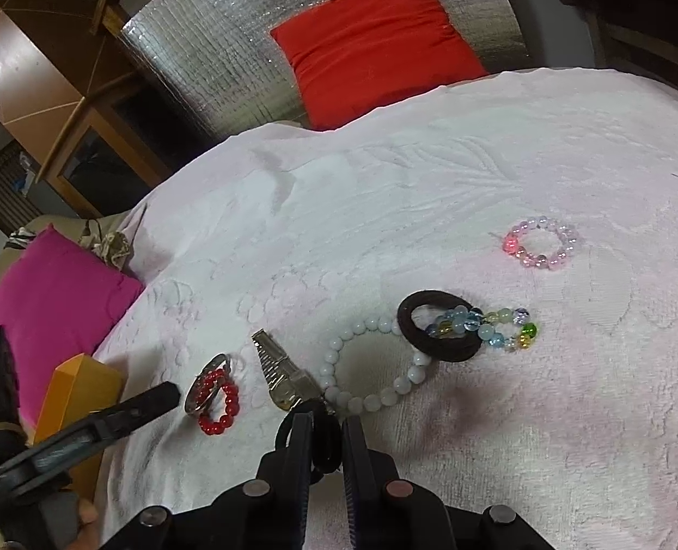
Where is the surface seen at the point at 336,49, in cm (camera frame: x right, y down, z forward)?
(0.1, -52.6, 64.5)

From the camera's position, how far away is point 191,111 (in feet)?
3.00

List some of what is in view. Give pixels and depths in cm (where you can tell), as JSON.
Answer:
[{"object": "dark brown ring", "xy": [418, 338]}, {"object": "white bead bracelet", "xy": [371, 360]}, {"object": "silver padded panel", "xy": [218, 62], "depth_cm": 80.0}, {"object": "red bracelet", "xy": [218, 401]}, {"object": "red cushion", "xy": [371, 45]}, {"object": "watch", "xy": [281, 377], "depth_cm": 21.6}]

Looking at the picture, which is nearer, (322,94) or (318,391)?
(318,391)

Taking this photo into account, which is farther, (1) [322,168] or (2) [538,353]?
(1) [322,168]

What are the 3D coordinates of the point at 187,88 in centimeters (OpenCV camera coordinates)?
(-45.0, -60.7, 85.2)

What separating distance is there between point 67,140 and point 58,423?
85.4 cm

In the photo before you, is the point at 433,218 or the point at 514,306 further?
the point at 433,218

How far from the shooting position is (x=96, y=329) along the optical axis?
0.49 m

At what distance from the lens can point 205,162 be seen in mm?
635

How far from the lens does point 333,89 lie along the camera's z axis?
0.66 meters

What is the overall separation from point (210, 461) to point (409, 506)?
191 mm

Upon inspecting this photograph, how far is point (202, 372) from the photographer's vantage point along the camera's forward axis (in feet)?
0.89

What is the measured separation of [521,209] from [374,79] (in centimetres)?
54.4

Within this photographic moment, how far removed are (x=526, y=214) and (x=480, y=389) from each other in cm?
13.4

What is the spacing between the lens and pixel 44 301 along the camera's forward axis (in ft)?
1.52

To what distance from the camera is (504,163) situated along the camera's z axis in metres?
0.26

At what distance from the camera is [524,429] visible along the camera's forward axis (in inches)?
4.86
